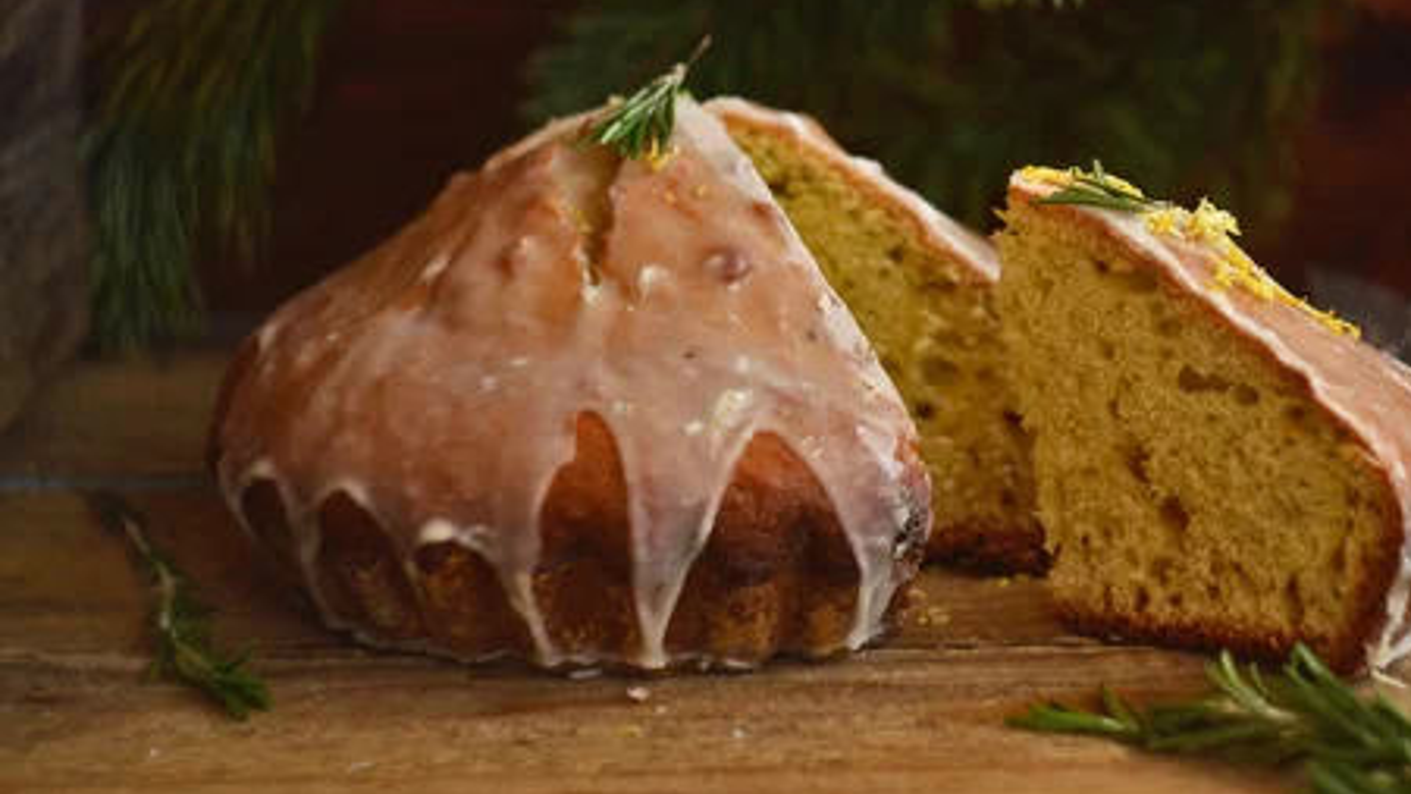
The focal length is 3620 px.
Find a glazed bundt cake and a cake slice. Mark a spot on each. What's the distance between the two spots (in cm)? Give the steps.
Glazed bundt cake: pixel (581, 422), depth ≈ 84.6 cm
Cake slice: pixel (1215, 434), depth ≈ 86.6 cm
Offset in the image plane ≈ 15.0 cm
Depth offset = 86.6 − 84.6 = 2.0 cm
Straight-line distance = √(offset in the image plane² + depth offset²) = √(15.0² + 2.0²) = 15.1 cm
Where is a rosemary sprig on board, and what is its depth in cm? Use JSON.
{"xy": [183, 619], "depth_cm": 87.1}
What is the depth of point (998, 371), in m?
0.925
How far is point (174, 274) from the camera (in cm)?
103.8
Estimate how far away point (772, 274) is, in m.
0.879
